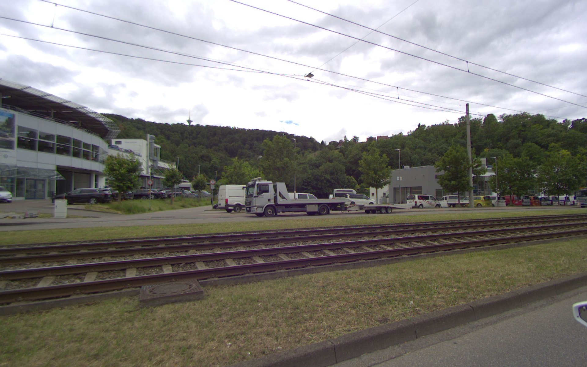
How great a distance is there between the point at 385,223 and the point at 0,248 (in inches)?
514

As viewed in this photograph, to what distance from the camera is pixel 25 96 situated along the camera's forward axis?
3672 centimetres

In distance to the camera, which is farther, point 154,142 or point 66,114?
point 154,142

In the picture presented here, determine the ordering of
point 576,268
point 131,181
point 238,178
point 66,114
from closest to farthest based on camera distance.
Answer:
point 576,268 < point 131,181 < point 238,178 < point 66,114

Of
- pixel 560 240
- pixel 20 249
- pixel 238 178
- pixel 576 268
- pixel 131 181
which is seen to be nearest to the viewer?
pixel 576 268

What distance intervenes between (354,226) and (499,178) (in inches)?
1677

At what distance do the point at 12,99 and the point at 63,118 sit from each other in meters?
9.81

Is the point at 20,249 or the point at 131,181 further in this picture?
the point at 131,181

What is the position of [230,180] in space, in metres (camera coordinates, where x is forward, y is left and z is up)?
(34.81, 7.48, 0.55)

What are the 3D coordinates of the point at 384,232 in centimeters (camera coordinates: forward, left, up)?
(1133, -335, -171)

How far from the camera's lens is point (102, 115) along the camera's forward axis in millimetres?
45015

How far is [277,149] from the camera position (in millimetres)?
28791

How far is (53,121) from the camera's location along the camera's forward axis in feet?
123

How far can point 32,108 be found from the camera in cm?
4160

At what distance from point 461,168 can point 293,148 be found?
2392 cm

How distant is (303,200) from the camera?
22861 mm

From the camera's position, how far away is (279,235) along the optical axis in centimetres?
1089

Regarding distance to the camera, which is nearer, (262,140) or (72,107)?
(262,140)

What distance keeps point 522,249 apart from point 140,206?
98.5ft

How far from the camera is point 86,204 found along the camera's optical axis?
2622 centimetres

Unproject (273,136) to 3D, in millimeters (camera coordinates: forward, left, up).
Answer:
(28923, 2141, 4571)

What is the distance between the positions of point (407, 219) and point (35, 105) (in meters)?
48.8

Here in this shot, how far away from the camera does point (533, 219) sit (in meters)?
16.1
